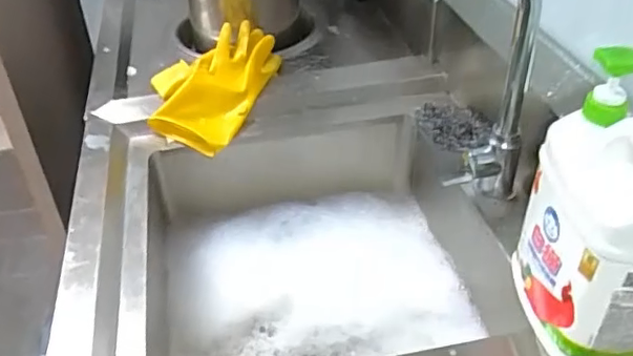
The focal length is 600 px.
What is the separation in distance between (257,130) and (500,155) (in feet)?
1.135

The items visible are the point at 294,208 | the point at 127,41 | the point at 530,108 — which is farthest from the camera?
the point at 127,41

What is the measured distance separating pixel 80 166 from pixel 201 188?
0.589 feet

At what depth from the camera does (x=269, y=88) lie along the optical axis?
920mm

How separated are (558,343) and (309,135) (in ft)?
1.516

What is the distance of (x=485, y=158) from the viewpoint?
2.350 ft

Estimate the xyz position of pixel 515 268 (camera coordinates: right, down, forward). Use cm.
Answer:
(19.4, 8.8, 60.1)

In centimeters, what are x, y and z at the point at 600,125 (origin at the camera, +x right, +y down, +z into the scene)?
(22.4, -4.2, 48.7)

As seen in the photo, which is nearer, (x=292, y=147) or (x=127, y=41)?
(x=292, y=147)

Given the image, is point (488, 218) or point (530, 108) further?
point (488, 218)

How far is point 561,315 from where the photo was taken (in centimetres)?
51.6

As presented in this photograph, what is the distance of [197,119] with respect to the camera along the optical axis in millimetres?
885

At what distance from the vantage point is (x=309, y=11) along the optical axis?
4.179 feet

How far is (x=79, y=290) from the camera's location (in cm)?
63.6

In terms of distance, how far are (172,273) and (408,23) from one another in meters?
0.787

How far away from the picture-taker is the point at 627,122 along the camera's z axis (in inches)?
18.18

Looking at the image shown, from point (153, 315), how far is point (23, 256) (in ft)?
3.783

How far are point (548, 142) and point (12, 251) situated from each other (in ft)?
5.540

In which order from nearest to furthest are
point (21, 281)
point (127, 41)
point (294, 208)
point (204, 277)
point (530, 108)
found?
point (530, 108), point (204, 277), point (294, 208), point (127, 41), point (21, 281)

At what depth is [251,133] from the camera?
870 mm

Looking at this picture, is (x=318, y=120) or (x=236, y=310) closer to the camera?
(x=236, y=310)

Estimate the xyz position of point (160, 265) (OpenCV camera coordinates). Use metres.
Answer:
(-0.223, 0.124, 0.847)

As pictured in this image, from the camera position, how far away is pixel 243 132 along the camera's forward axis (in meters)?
0.867
